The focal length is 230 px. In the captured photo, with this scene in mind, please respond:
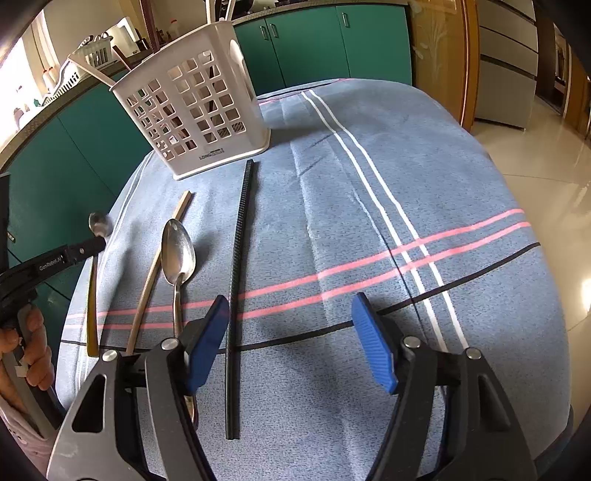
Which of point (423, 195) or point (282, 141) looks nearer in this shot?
point (423, 195)

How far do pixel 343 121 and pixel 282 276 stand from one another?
0.663 ft

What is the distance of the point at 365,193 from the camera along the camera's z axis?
17.2 cm

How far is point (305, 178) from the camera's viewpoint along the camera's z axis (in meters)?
0.20

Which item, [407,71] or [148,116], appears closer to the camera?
[148,116]

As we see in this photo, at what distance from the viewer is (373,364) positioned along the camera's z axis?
7.8 cm

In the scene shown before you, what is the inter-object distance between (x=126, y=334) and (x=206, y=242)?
0.370ft

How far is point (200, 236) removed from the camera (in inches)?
7.49

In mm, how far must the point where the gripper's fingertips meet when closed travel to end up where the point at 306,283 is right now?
17

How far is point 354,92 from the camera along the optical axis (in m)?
0.28

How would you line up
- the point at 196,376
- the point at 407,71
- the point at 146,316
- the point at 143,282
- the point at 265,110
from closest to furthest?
1. the point at 196,376
2. the point at 146,316
3. the point at 143,282
4. the point at 265,110
5. the point at 407,71

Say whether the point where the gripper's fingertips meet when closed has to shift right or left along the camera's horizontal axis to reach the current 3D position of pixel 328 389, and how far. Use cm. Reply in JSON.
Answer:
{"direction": "right", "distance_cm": 1.8}

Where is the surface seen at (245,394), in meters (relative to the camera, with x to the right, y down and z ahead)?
(-0.027, 0.088, 0.106)

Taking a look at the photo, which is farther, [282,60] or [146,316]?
[282,60]

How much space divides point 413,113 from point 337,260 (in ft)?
0.76

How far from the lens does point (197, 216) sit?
0.21 meters

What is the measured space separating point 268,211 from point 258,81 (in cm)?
144.3

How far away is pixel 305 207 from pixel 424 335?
12.7 cm

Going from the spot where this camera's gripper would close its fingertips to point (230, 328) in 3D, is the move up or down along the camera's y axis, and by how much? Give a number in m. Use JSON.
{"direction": "down", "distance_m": 0.018}

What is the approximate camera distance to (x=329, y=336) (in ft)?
0.38

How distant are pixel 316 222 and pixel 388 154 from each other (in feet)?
0.34

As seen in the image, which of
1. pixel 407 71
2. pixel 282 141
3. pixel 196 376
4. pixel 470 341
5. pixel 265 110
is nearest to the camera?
pixel 196 376

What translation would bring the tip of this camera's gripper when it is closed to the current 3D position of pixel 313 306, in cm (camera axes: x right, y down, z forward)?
(1.1, 0.3, 0.1)

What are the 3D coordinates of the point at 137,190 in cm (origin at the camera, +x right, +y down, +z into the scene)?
(-24.0, -7.8, 28.8)

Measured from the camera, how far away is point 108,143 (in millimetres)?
522

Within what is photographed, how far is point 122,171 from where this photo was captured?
60.2 centimetres

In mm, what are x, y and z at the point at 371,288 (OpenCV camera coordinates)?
(47, 28, 127)
